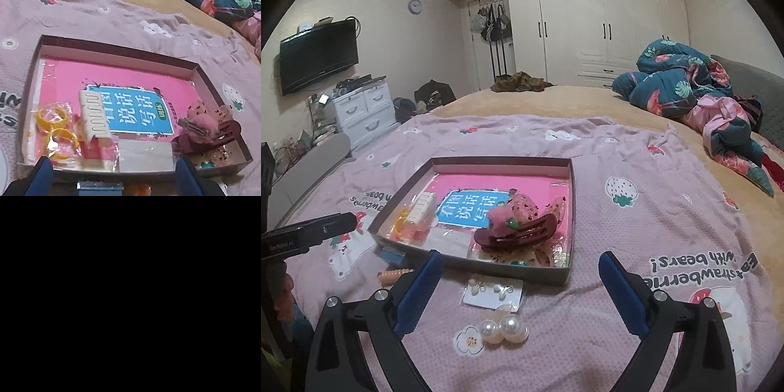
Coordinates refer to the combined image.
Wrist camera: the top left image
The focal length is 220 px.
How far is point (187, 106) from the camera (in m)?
0.361
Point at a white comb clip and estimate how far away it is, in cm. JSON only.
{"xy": [93, 115], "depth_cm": 23.8}
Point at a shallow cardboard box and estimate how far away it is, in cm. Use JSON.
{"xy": [127, 49], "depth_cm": 37.2}
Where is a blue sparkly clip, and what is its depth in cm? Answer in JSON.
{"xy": [97, 195], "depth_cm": 18.6}
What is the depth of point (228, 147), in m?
0.311
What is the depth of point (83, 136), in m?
0.250
